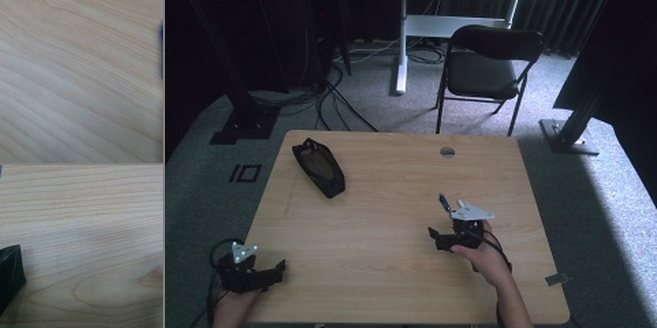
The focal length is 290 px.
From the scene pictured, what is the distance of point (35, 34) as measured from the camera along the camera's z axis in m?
0.198

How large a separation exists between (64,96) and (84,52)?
0.036m

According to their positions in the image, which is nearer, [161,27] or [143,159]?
[143,159]

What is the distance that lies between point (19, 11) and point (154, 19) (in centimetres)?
9.7

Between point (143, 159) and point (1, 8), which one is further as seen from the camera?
point (1, 8)

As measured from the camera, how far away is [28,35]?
0.197 meters

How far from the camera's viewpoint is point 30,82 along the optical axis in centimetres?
17.6

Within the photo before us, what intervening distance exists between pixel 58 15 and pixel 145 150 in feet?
0.356

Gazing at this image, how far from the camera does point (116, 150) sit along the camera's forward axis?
0.523 ft

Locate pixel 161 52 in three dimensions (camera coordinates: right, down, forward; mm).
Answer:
(50, -19, 198)

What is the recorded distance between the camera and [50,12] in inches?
8.26

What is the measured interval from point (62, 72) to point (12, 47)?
39 mm

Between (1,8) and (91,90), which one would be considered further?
(1,8)

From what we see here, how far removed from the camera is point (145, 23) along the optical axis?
21.1 cm

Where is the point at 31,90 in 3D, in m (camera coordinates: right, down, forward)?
(-0.031, 0.005, 0.173)

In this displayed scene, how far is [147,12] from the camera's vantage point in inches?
8.57

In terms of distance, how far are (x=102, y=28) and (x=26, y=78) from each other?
0.066 metres

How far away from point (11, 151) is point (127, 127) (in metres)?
0.064

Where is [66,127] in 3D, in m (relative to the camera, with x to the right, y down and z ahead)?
(-0.009, 0.025, 0.163)

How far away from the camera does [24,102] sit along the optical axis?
0.554ft

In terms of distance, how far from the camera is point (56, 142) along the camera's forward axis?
158mm
